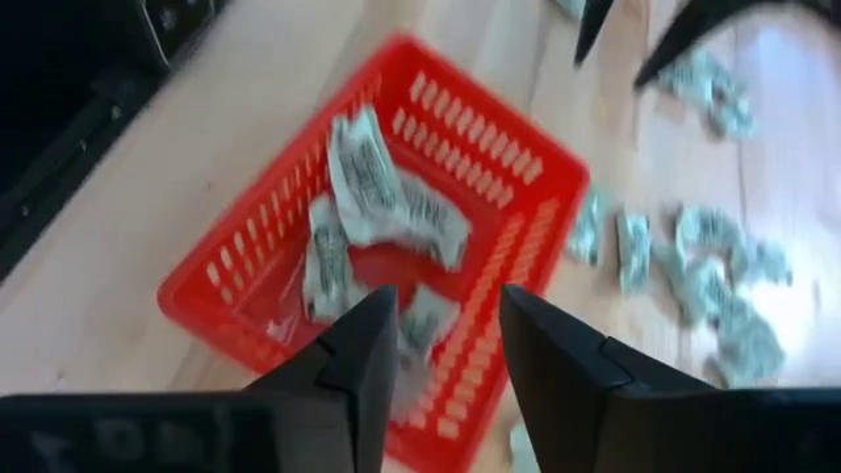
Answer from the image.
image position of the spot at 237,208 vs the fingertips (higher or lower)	higher
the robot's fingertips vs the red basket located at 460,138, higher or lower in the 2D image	lower
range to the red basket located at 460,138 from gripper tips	12.7cm
